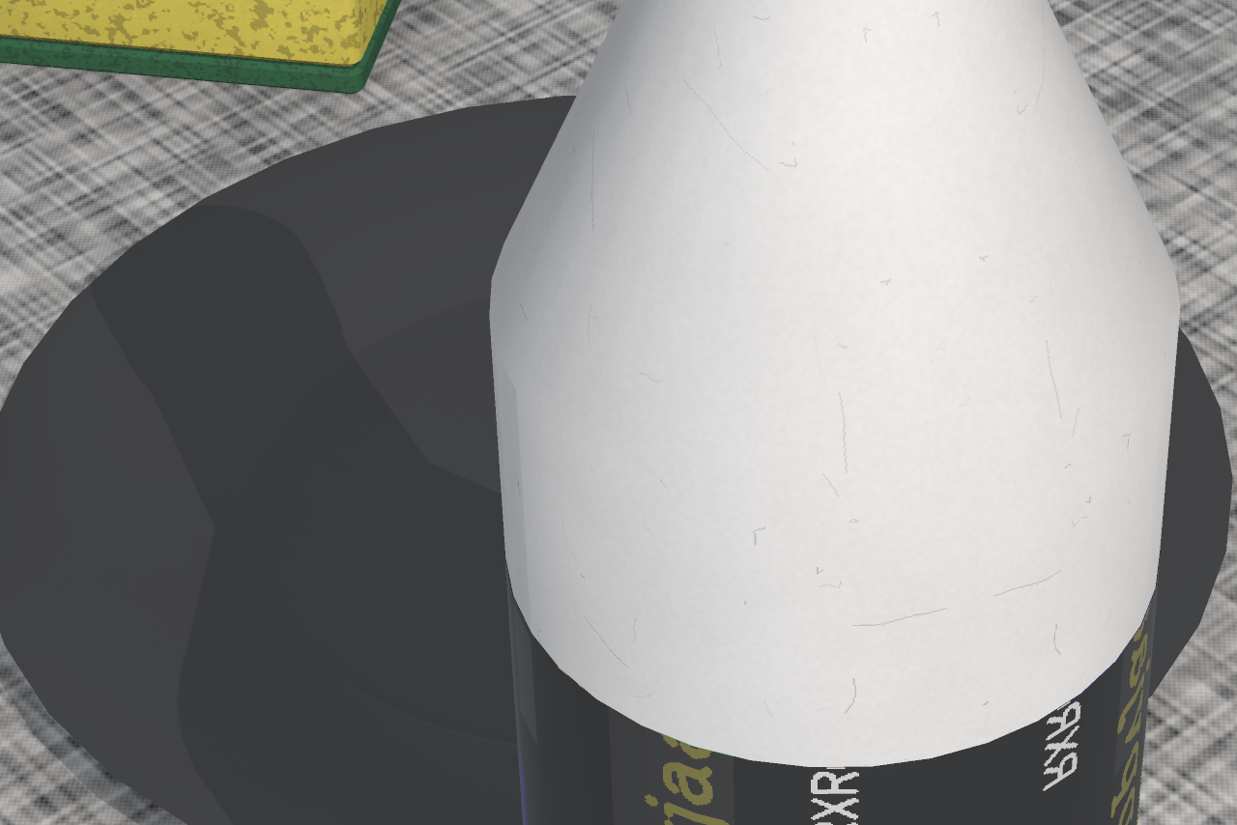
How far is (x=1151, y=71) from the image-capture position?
0.766 metres

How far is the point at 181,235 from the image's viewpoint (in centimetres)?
71.0

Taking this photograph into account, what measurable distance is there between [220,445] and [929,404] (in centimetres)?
31.0

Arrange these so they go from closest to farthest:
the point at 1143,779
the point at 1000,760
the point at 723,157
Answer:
the point at 723,157 → the point at 1000,760 → the point at 1143,779

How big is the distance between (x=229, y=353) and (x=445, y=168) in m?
0.065

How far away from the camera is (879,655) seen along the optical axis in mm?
396

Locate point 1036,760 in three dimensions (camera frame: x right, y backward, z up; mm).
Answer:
(46, -415, -39)

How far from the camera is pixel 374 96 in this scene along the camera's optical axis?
2.519 feet

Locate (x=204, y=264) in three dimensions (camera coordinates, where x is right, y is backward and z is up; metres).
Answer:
(-0.078, -0.705, 0.028)

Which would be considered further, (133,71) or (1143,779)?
(133,71)

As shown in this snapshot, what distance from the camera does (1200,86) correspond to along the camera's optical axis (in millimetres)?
762

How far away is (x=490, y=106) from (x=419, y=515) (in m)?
0.111

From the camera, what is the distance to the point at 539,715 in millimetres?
432

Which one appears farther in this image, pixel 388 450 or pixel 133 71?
pixel 133 71

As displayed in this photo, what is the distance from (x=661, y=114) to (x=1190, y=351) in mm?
310

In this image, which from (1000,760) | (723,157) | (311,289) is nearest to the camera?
(723,157)

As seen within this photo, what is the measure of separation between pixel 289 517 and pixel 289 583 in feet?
0.057

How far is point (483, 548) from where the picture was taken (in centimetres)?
65.4

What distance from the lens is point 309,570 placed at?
651 mm

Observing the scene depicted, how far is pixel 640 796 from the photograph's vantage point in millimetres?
420

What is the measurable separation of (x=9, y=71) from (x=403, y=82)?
0.272 feet

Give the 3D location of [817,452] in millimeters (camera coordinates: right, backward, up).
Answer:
(20, -382, -4)
